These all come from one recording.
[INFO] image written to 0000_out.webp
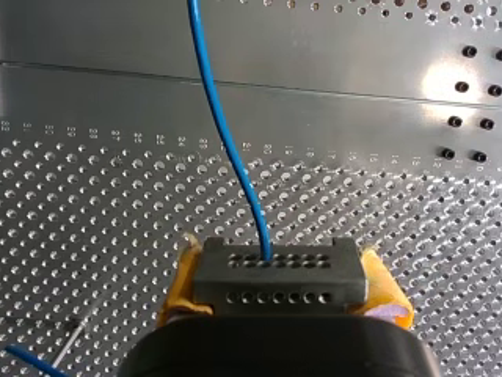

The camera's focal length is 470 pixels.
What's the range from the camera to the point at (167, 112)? about 43.6 cm
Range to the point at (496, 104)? about 42.3 cm
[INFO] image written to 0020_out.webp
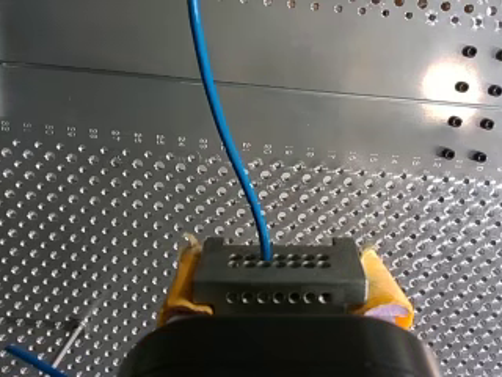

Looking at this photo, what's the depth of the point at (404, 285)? about 47.8 cm
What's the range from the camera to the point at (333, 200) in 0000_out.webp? about 45.4 cm
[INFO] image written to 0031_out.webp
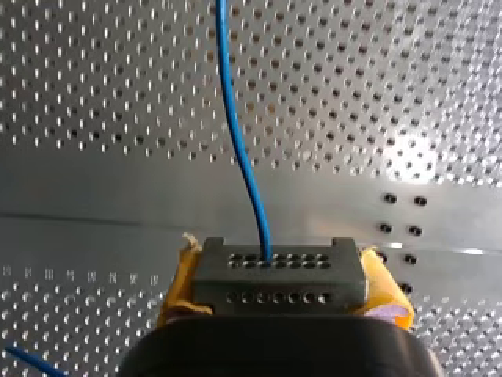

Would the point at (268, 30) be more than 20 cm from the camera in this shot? yes
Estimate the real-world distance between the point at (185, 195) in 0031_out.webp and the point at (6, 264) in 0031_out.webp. about 18.4 cm
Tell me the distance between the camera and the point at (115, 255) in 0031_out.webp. about 46.8 cm
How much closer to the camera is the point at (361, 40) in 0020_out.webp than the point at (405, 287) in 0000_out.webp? 6.8 cm
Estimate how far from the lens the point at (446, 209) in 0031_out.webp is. about 47.0 cm
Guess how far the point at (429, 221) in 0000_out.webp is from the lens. about 45.8 cm
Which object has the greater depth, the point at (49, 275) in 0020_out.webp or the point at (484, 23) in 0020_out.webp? the point at (49, 275) in 0020_out.webp
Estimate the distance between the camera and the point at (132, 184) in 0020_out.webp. about 45.6 cm
